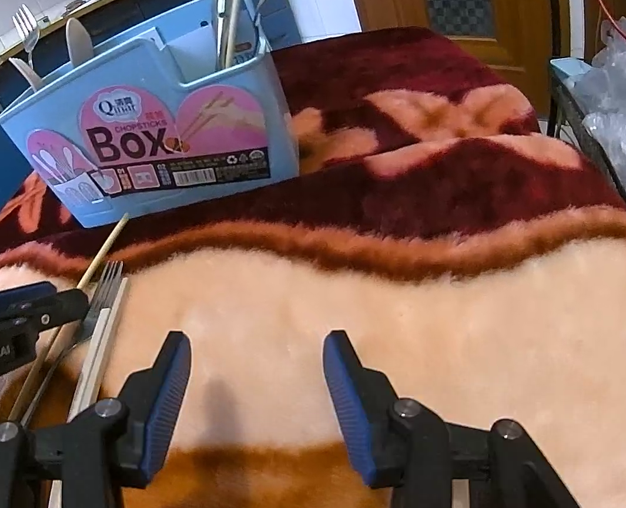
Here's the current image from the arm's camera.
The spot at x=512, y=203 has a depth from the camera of 16.3cm.
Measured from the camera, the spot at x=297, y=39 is 138.3cm away.
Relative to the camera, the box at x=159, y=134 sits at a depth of 18.5cm.
